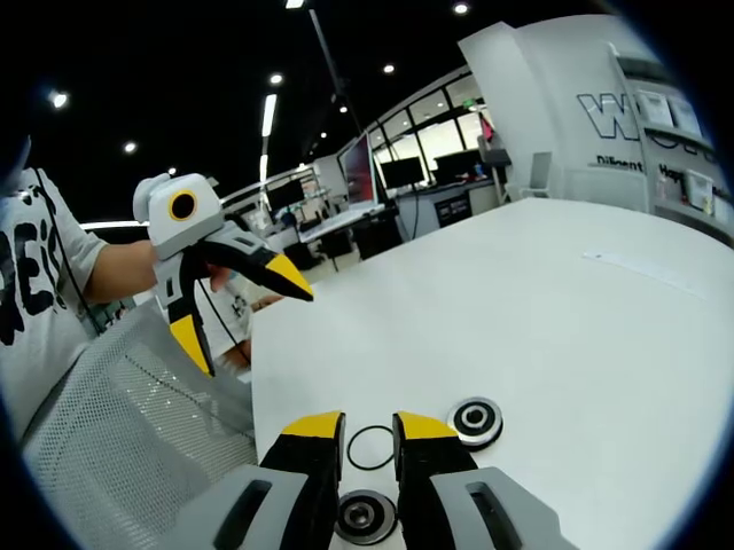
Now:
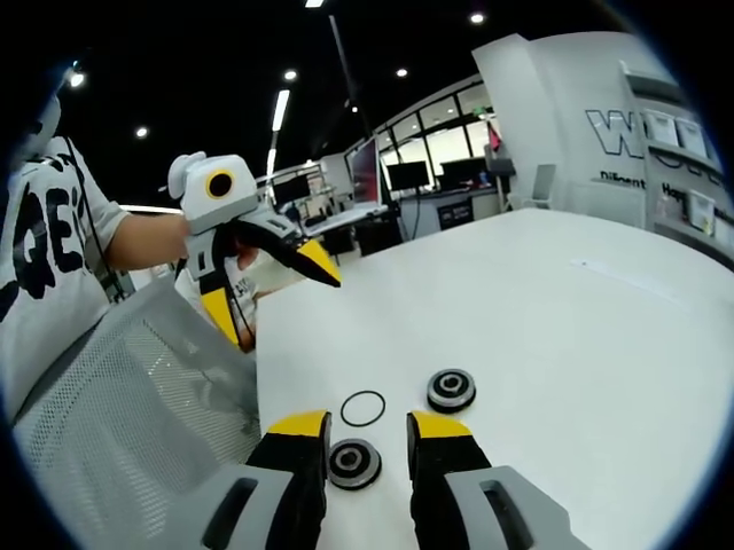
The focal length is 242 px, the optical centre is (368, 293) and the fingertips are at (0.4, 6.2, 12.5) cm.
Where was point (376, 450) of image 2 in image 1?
[391, 503]
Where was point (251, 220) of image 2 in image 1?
[218, 240]
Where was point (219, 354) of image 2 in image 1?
[209, 384]
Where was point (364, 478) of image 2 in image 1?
[378, 535]
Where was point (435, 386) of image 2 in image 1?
[456, 421]
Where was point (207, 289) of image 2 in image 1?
[175, 317]
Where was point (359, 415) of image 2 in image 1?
[368, 457]
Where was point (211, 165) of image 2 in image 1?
[173, 186]
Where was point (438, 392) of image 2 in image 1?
[460, 428]
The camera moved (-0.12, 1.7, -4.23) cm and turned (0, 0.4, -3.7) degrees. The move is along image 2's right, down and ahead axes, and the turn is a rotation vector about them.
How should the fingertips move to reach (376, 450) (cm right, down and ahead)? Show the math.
Same point in image 1: (391, 503)
Lens distortion: too large to triangulate
Depth by eye ≈ 15.6 cm
Right of the camera ≈ 0.6 cm
Down from the camera ≈ 12.0 cm
Offset = (right, down, depth) - fingertips = (0.6, 12.0, 15.6) - (0.4, 6.2, 12.5) = (0.2, 5.8, 3.1) cm
Between the fingers? no
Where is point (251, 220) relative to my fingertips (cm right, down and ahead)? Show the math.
Same point in image 1: (218, 240)
Lens distortion: too large to triangulate
Depth by eye ≈ 21.0 cm
Right of the camera ≈ -11.4 cm
Down from the camera ≈ -7.1 cm
Offset = (right, down, depth) - fingertips = (-11.4, -7.1, 21.0) - (0.4, 6.2, 12.5) = (-11.8, -13.3, 8.5) cm
Between the fingers? no
